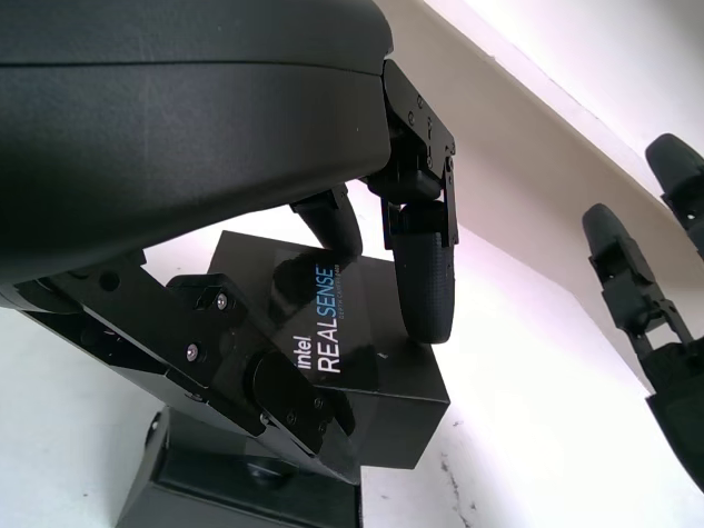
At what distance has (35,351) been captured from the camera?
0.173 meters

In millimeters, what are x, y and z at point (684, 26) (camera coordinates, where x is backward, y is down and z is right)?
(-510, -282, 393)

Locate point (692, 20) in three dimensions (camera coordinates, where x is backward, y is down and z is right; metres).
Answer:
(-0.508, -0.286, 0.400)

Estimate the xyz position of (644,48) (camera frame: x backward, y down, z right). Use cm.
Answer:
(-52.3, -26.2, 35.6)

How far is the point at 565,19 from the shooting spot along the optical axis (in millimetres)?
501

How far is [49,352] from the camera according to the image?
176 millimetres

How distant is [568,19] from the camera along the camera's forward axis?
501 mm

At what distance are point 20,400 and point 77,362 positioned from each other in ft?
0.079

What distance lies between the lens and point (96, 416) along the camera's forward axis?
0.169 m

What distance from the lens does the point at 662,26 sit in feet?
1.668

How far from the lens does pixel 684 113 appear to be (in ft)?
1.885

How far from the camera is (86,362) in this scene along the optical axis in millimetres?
181

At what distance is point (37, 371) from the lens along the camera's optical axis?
0.551 ft
